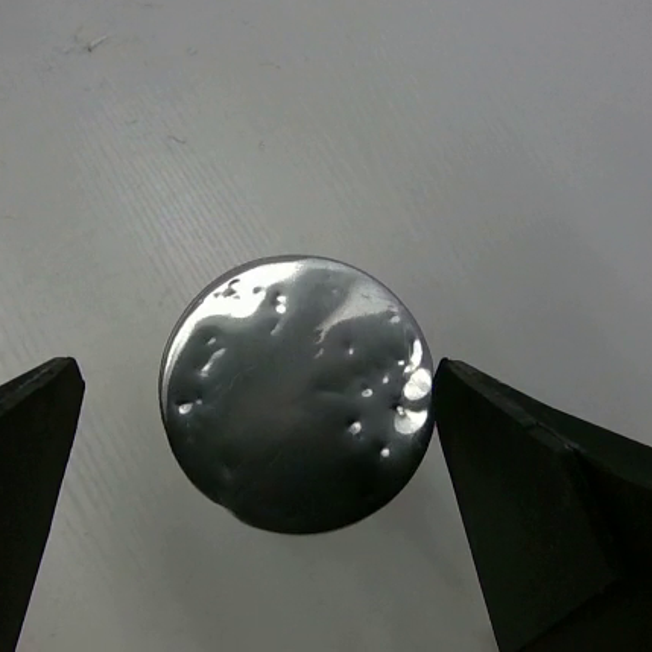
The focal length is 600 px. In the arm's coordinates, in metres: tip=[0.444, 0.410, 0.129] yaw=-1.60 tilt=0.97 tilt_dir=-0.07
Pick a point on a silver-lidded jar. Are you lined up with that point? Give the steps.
Silver-lidded jar: at (297, 367)
Where the gripper would land if lowered vertically: (253, 368)
Error right in the picture ≈ 0.007 m
Error up in the picture ≈ 0.000 m
Picture right, in the arm's axes = (cos(yaw), sin(yaw)) = (cos(-1.60), sin(-1.60)) = (-0.029, -1.000)
Picture up, in the arm's axes = (-sin(yaw), cos(yaw)) = (1.000, -0.029)
Move = error right * picture right + error up * picture up = 0.007 * (-0.029, -1.000) + 0.000 * (1.000, -0.029) = (0.000, -0.007) m
New position = tip + move = (0.444, 0.410) + (0.000, -0.007) = (0.444, 0.403) m
Distance to move = sqrt(0.000^2 + (-0.007)^2) = 0.007 m
Lined up (within 0.02 m)? 0.007 < 0.02, so yes
